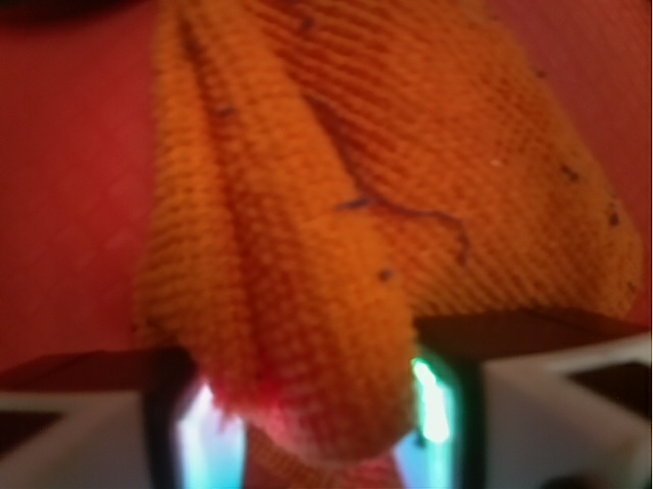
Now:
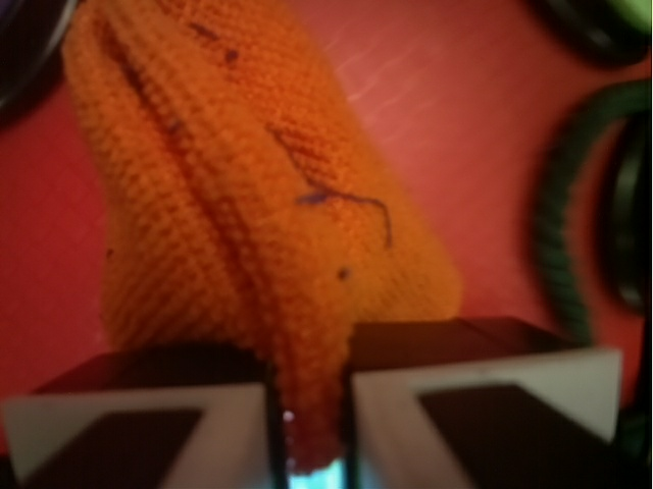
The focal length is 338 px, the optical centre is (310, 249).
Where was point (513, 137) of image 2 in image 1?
out of view
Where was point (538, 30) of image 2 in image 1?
out of view
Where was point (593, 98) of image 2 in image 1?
out of view
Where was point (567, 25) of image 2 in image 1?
out of view
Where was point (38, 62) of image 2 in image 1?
moved
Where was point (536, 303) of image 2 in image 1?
out of view
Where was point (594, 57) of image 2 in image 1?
out of view
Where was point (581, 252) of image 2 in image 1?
out of view
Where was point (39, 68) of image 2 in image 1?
moved
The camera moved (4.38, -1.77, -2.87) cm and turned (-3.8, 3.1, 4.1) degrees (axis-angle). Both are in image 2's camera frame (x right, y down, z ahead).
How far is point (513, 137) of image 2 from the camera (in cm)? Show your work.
In image 1: out of view, so can't triangulate
Estimated depth ~ 11.2 cm
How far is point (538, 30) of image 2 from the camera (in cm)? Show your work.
In image 1: out of view, so can't triangulate
Estimated depth ~ 10.8 cm
